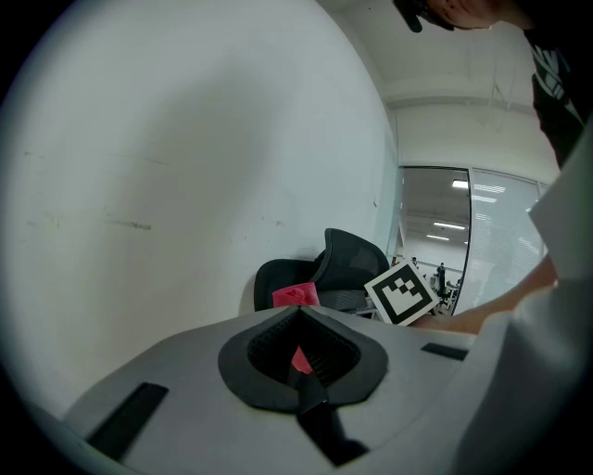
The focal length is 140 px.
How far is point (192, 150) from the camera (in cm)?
18.4
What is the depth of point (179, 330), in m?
0.192
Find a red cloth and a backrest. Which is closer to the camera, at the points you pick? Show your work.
Red cloth: at (303, 294), depth ≈ 20.7 cm
Backrest: at (353, 261), depth ≈ 39.8 cm
Comparison: 20.7 < 39.8
Closer: red cloth
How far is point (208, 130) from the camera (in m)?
0.194
